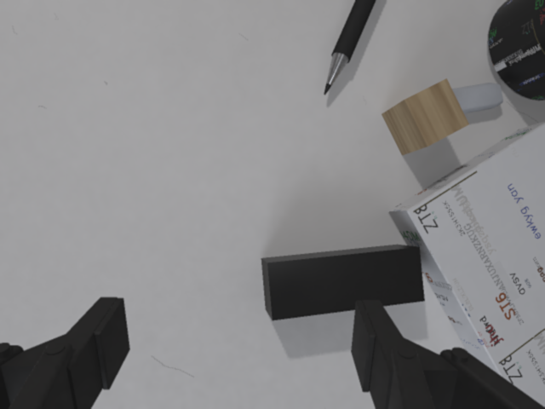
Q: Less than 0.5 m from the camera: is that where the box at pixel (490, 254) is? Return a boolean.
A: true
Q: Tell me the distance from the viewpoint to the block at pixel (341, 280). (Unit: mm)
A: roughly 207 mm
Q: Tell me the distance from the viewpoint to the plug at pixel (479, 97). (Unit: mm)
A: roughly 246 mm
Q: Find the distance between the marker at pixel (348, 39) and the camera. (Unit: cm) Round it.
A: roughly 23 cm
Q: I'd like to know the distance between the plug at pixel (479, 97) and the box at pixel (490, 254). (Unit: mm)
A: roughly 100 mm
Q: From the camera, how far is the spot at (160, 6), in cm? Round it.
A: roughly 23 cm
